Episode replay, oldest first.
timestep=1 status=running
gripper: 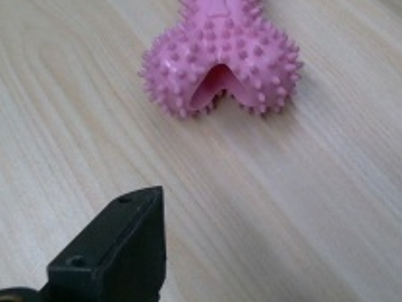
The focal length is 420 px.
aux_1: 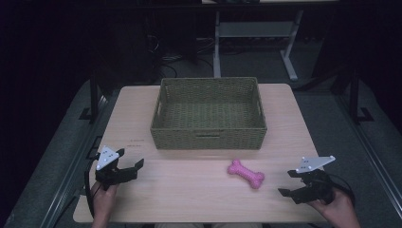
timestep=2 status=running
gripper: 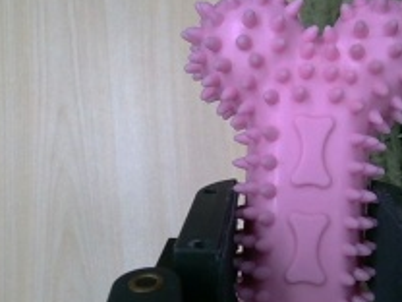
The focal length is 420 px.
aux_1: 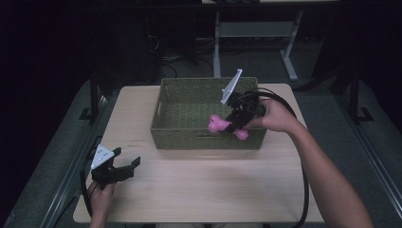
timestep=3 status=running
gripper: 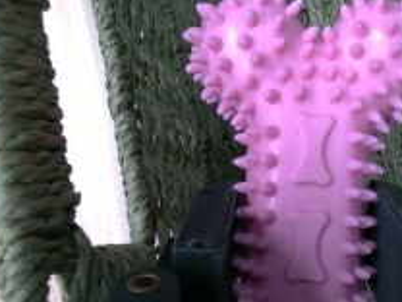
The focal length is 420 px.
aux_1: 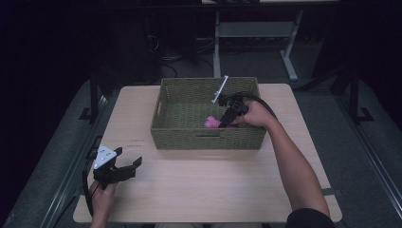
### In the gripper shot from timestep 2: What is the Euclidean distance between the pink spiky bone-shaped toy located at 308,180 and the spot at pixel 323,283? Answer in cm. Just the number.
1.9

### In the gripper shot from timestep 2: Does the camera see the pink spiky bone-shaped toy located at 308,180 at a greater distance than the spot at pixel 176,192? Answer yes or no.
No.

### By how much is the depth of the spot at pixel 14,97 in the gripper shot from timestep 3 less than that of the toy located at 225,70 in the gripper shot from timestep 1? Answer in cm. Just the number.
8.2

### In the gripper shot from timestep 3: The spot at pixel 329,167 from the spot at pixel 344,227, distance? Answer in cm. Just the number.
1.1

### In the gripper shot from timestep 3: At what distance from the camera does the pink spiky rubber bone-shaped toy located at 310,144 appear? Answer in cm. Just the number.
7.6

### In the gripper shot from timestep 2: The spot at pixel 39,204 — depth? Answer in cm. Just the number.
30.2

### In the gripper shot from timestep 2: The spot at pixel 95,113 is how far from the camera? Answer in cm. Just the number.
30.8

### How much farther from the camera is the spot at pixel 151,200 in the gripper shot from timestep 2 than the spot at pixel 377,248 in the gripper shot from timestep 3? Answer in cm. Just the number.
20.6

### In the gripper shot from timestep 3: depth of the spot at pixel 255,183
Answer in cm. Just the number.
8.1

